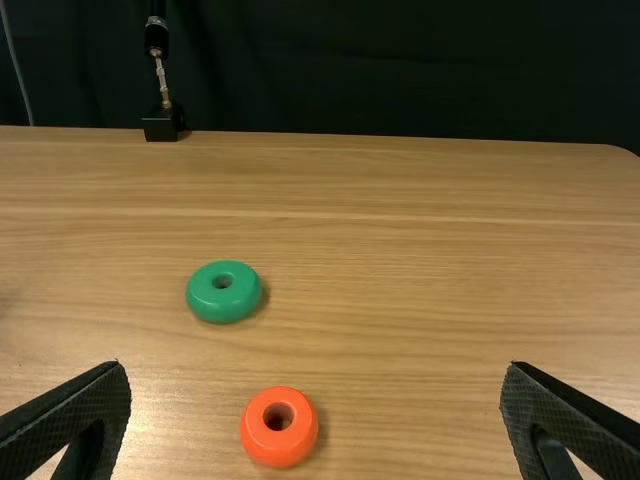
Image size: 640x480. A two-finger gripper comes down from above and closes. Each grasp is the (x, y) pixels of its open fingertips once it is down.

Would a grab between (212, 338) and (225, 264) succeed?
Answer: Yes

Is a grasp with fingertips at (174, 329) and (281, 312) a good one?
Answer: No

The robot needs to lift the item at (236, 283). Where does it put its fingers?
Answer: [[173, 307], [274, 288]]

